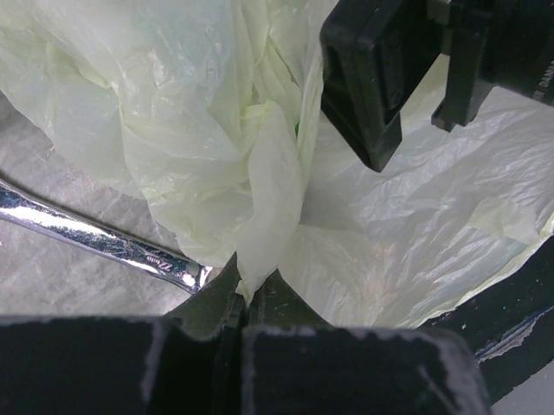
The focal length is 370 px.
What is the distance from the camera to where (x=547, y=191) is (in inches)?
11.45

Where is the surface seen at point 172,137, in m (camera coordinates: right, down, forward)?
(-0.041, -0.027, 0.147)

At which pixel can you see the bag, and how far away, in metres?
(269, 189), 0.120 metres

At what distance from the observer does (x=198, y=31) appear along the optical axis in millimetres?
143

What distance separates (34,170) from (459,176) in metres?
0.287

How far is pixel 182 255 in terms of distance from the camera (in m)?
0.251

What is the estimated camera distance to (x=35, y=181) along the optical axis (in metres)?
0.225

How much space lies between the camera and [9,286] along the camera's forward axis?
229 mm

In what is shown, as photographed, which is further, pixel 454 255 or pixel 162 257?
pixel 454 255

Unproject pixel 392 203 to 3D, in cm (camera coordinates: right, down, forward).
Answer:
(8.1, -0.3, 26.4)

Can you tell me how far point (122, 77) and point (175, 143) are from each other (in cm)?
3.3

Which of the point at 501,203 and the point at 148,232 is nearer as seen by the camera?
the point at 148,232

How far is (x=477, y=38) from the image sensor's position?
111mm

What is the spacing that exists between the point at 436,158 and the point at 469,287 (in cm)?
10.6

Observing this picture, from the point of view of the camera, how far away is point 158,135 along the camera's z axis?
147 mm

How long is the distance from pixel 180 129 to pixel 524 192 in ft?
0.879

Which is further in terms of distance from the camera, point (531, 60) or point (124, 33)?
point (124, 33)

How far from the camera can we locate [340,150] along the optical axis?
0.255 m
